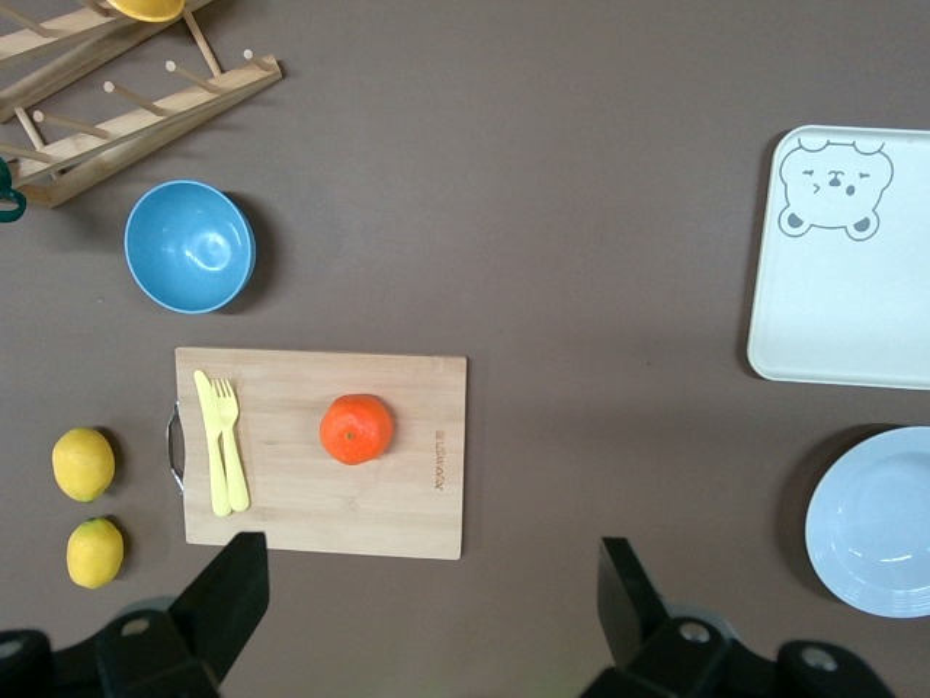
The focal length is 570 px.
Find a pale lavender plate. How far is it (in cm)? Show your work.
Location: (874, 524)
Endpoints: (867, 439), (867, 612)
Size in the image = 612 − 439 = 173 px
True size ≈ 20.1 cm
Depth = focal length × true size ÷ size in the image = 570 × 20.1 ÷ 173 = 66.2 cm
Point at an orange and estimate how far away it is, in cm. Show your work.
Location: (356, 429)
Endpoints: (318, 429), (394, 429)
Size in the image = 394 − 318 = 76 px
True size ≈ 7.9 cm
Depth = focal length × true size ÷ size in the image = 570 × 7.9 ÷ 76 = 59.2 cm
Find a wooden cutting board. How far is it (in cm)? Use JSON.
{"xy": [320, 452], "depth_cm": 64.2}
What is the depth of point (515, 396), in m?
0.634
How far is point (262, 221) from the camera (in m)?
0.618
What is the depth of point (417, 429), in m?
0.632
